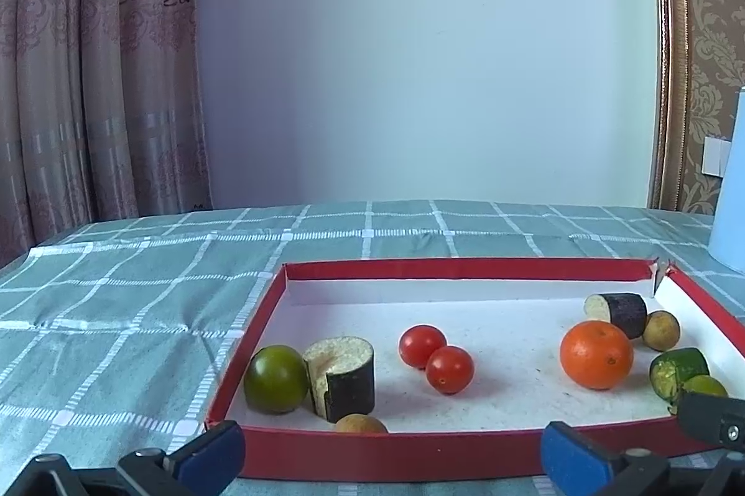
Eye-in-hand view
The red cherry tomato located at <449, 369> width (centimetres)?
2.7 cm
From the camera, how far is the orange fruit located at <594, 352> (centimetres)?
24.9 cm
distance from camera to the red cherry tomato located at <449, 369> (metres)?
0.250 m
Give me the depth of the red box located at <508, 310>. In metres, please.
0.349 m
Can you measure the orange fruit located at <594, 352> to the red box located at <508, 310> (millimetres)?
107 mm
